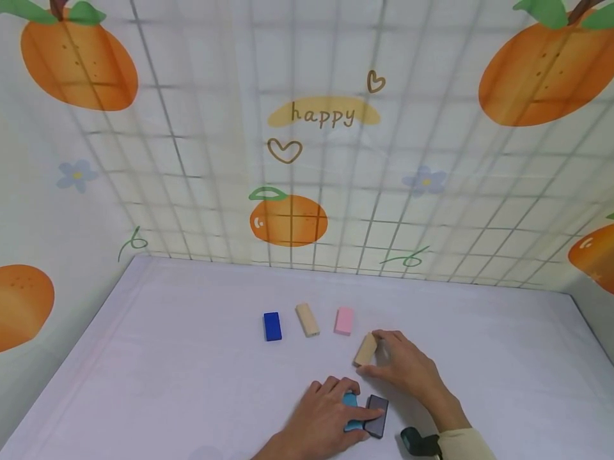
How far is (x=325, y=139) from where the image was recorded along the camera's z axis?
49.2 centimetres

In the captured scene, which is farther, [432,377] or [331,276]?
[331,276]

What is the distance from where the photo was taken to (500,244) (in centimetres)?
63.9

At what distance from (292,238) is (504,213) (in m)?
0.393

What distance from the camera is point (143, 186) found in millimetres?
609

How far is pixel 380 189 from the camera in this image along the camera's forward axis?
1.815 feet

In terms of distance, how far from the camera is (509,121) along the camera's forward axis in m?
0.445

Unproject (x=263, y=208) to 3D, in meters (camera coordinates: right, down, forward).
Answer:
(-0.085, -0.046, 0.614)

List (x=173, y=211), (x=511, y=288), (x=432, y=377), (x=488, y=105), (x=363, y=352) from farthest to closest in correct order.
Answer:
(x=511, y=288) → (x=173, y=211) → (x=363, y=352) → (x=432, y=377) → (x=488, y=105)

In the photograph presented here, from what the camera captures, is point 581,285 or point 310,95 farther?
point 581,285

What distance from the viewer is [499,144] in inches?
18.51

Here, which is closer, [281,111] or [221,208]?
[281,111]

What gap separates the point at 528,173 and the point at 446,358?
362 mm

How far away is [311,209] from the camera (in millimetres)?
604

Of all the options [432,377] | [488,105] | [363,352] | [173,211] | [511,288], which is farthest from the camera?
[511,288]

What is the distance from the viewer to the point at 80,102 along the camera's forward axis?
48.2 cm

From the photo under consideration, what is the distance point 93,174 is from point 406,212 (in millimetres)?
582

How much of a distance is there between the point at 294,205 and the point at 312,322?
0.262 meters

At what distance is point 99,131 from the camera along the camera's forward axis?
519 millimetres

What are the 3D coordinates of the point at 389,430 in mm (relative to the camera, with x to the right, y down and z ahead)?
(126, 340, 491)

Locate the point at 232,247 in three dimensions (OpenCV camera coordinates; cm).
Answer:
(-17.4, 4.5, 72.9)

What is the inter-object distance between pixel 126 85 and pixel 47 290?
42.3 centimetres

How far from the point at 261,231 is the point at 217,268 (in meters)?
0.184
